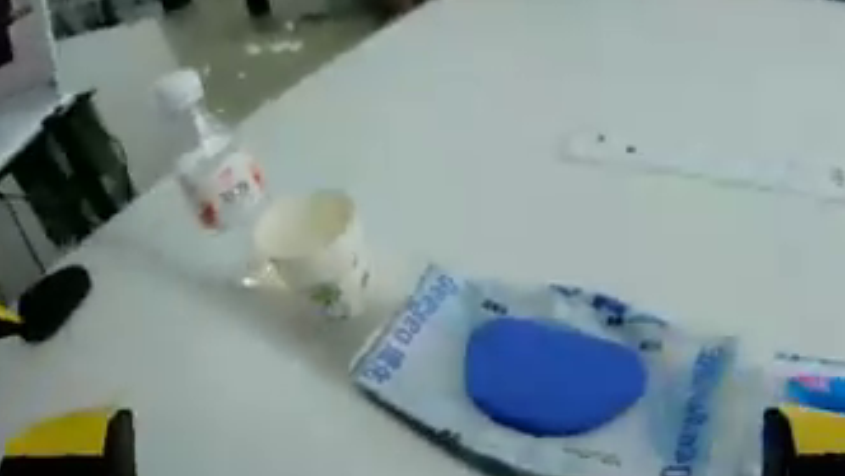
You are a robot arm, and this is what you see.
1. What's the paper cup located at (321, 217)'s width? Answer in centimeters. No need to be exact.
approximately 6 centimeters
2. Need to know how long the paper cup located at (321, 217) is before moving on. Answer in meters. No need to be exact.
approximately 0.08 meters
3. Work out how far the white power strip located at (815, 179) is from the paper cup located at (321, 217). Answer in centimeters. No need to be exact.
approximately 40 centimeters
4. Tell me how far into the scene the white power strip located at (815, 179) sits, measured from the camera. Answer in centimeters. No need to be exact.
approximately 38 centimeters
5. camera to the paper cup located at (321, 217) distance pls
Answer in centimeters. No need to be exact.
approximately 36 centimeters
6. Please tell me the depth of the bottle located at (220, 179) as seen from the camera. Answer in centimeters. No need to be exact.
approximately 36 centimeters
